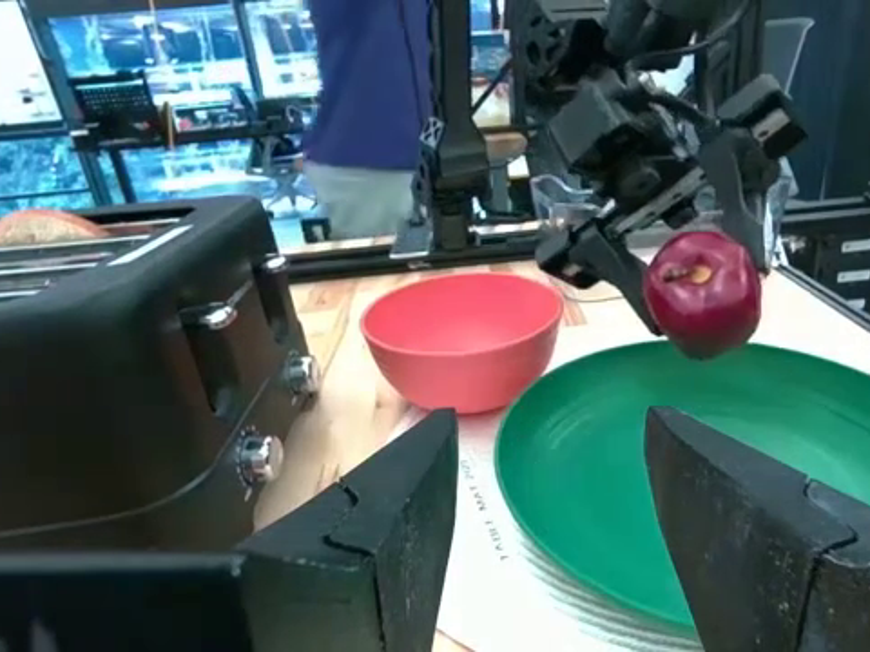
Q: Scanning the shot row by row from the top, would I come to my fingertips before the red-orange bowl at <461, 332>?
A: no
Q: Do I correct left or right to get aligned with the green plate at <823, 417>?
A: right
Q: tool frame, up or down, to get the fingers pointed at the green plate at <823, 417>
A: down
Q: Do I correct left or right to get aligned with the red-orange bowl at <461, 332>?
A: left
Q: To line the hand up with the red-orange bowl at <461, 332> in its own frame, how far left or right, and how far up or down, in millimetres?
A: 43 mm to the left, then 120 mm down
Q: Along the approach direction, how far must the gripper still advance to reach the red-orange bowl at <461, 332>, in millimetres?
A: around 387 mm
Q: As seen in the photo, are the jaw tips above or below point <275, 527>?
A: above
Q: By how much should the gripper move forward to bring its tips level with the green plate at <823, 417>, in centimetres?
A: around 25.0 cm
